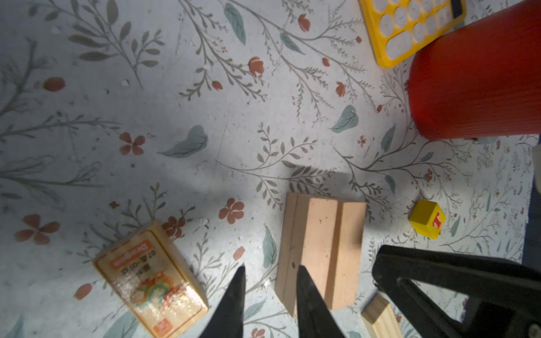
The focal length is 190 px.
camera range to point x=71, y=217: 9.5 centimeters.
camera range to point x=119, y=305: 10.6 centimeters.
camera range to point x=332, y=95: 16.0 centimeters.
